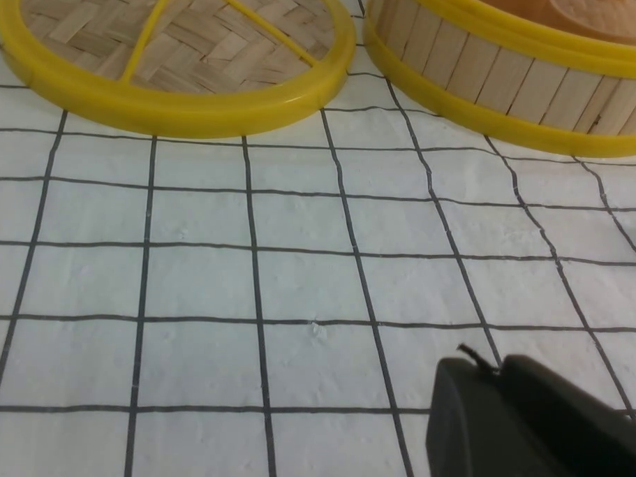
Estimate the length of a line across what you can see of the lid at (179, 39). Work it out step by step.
Real size ≈ 17.7 cm
Endpoints: (38, 39), (333, 39)
Size in pixels = 333 − 38 = 295 px
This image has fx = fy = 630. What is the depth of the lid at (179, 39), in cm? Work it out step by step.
Distance from the camera = focal length × real size / size in pixels = 630 × 17.7 / 295 = 37.8 cm
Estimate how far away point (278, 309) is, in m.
0.272
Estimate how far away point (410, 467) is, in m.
0.230
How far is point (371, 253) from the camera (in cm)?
30.2
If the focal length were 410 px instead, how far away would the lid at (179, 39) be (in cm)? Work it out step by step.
Distance from the camera = focal length × real size / size in pixels = 410 × 17.7 / 295 = 24.6 cm
